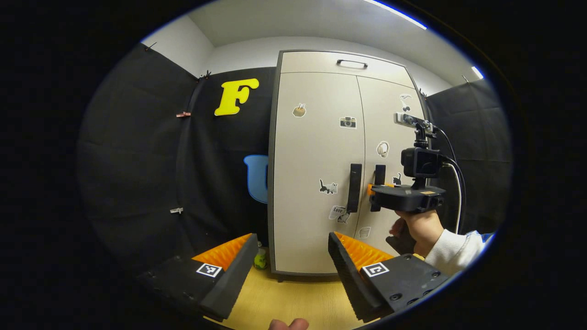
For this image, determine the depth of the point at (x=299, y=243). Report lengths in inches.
17 in.
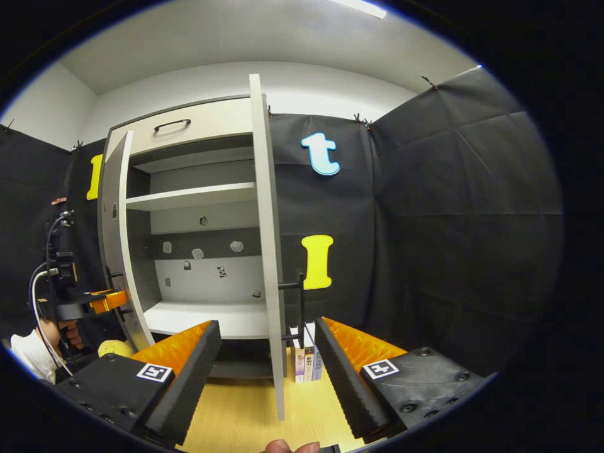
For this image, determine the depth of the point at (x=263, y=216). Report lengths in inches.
9 in.
